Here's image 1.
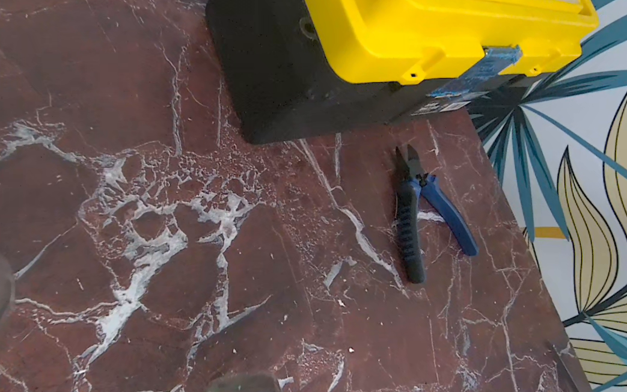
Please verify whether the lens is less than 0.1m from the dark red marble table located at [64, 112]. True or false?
false
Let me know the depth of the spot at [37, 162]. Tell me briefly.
The spot at [37, 162] sits about 0.256m away.
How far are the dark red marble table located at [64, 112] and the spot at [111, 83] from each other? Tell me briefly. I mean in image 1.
I'd say 0.047m.
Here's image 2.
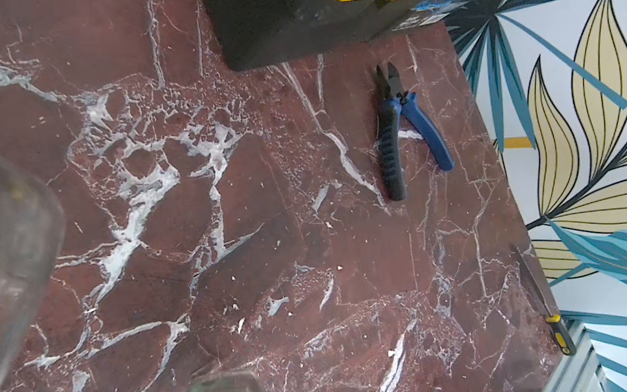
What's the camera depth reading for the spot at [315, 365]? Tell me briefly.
The spot at [315, 365] sits about 0.362m away.
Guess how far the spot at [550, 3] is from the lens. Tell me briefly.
Close to 0.612m.
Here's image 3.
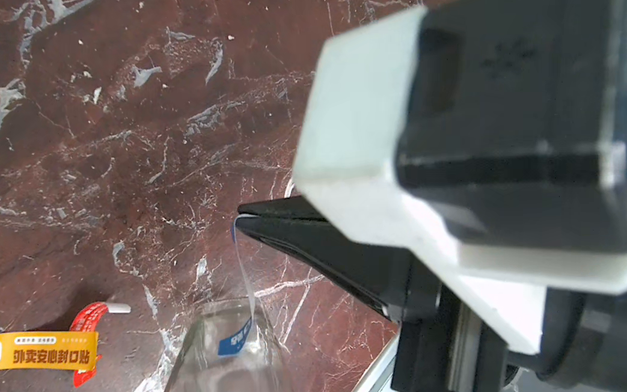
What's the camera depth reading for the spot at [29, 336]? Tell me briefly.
About 0.218m.
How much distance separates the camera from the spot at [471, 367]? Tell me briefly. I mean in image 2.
Looks like 0.512m.
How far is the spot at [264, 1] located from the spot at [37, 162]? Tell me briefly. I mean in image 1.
Somewhere around 0.201m.
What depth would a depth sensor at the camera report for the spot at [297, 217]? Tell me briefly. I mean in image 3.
Estimated at 0.162m.
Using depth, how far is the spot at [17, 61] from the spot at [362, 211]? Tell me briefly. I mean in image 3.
That's roughly 0.272m.
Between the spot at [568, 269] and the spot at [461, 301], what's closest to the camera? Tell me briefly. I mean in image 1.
The spot at [461, 301] is closer to the camera.
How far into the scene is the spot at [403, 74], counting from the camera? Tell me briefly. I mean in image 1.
It's roughly 0.311m from the lens.
